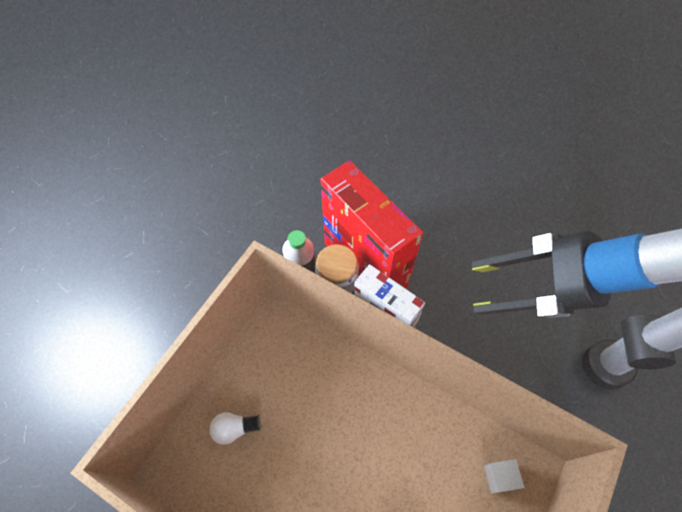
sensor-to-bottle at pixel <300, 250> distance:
0.85 meters
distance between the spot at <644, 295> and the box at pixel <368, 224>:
0.57 meters
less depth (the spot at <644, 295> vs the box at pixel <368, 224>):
the box at pixel <368, 224>
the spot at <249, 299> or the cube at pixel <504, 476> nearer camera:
the cube at pixel <504, 476>
